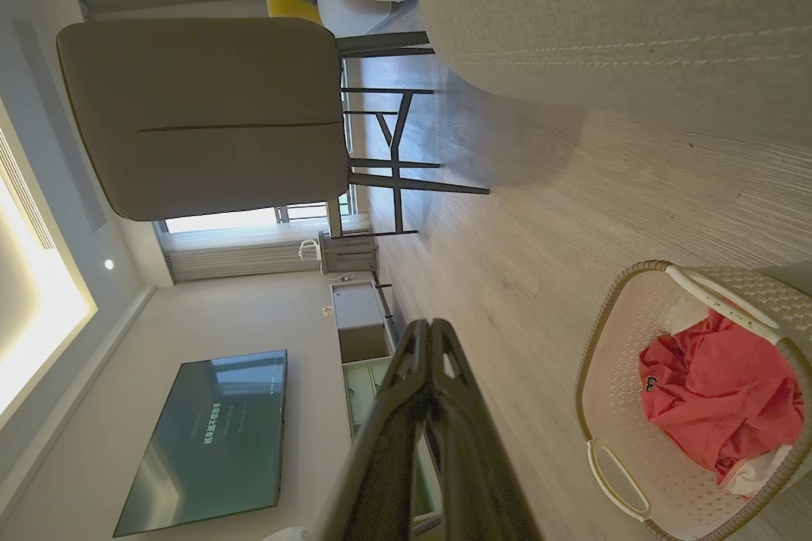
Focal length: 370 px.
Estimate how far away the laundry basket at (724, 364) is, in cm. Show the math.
Actual span: about 31.1 cm
Endpoints: (617, 506), (785, 285)
Apparent span = sqrt((785 - 617)^2 + (506 - 285)^2) = 278 px
Depth = focal length * actual span / apparent span = 370 * 31.1 / 278 = 41.4 cm
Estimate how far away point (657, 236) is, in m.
0.54
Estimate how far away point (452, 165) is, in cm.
135.6
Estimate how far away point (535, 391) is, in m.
0.94
